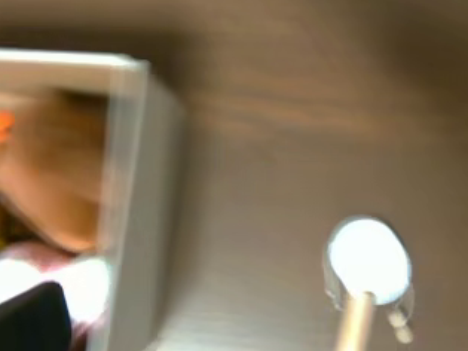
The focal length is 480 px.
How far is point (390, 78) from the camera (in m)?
0.373
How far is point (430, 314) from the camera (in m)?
0.345
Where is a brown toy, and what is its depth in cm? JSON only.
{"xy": [43, 167], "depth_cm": 27.6}
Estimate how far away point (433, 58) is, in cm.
37.4
